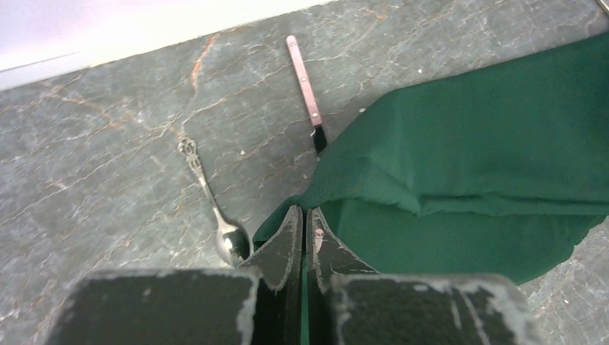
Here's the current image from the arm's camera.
<question>Tell me the distance between the camera and the point at (167, 116). Roughly is fine.</question>
<answer>Around 361 millimetres.</answer>
<question>For the log: distance between the point at (148, 21) and the point at (28, 44)? Roughly is fine.</question>
<answer>That's roughly 124 millimetres.</answer>
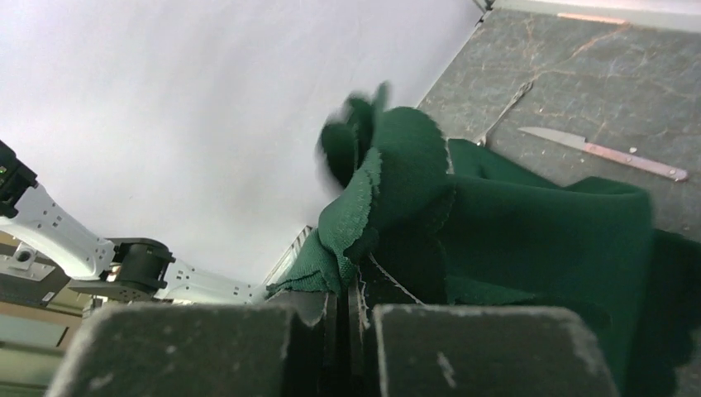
<question>Tell me the distance between the camera and the point at (234, 258). Roughly is fine.</question>
<answer>Around 1040 millimetres.</answer>
<question>For the log: distance between the point at (240, 260) and the point at (379, 68)? Roughly is fine.</question>
<answer>That's roughly 656 millimetres.</answer>
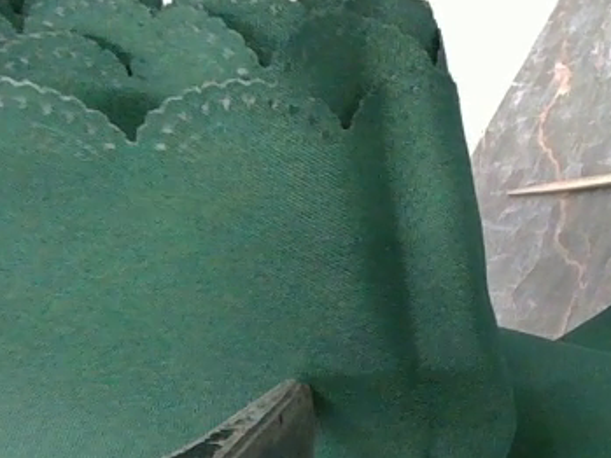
<question>Tell me the distance between the camera and the point at (95, 277). Roughly is fine.</question>
<answer>Around 154 millimetres.</answer>
<question>For the log: distance between the point at (41, 236) and the point at (512, 259)? Roughly is fine.</question>
<answer>That's roughly 428 millimetres.</answer>
